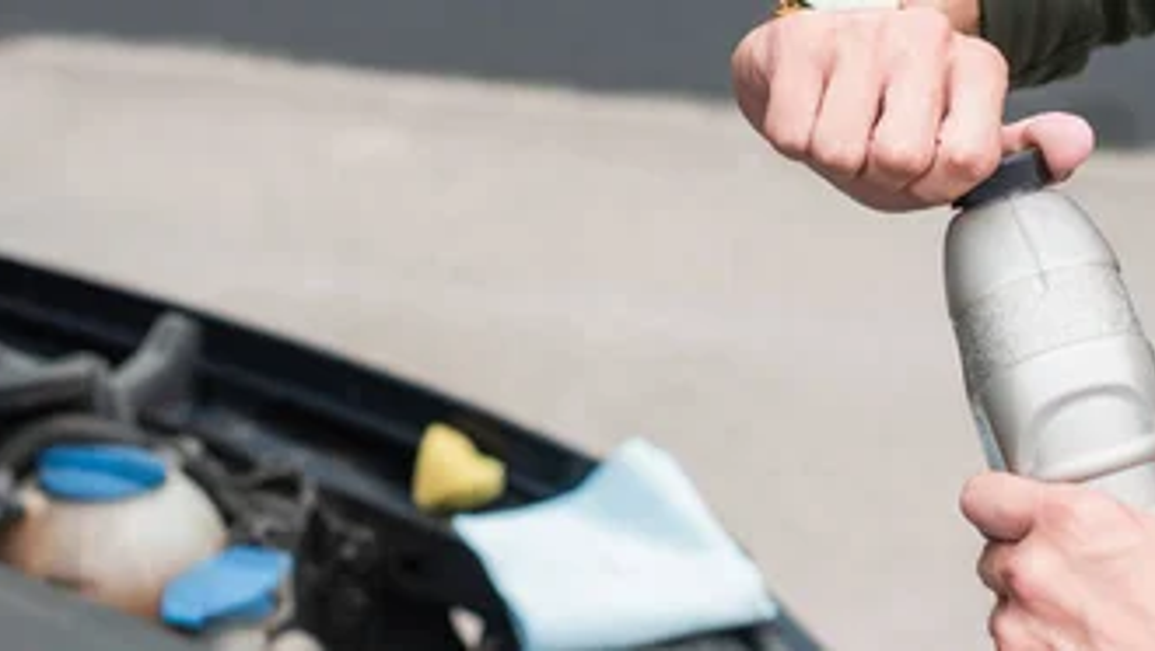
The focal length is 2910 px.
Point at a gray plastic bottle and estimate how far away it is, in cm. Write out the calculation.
Location: (1055, 344)
Endpoints: (985, 183), (1139, 509)
Span in pixels = √((1139 - 985)² + (509 - 183)²) = 361 px
Actual span ≈ 13.6 cm
Distance from the camera = focal length × actual span / span in pixels = 2910 × 13.6 / 361 = 109.6 cm
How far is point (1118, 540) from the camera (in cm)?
105.5
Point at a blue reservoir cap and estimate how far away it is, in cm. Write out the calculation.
Location: (225, 589)
Endpoints: (162, 614), (288, 565)
Span in pixels = √((288 - 162)² + (614 - 565)²) = 135 px
Actual span ≈ 6.9 cm
Distance from the camera = focal length × actual span / span in pixels = 2910 × 6.9 / 135 = 148.7 cm
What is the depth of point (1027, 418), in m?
1.09
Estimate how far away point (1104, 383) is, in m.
1.08
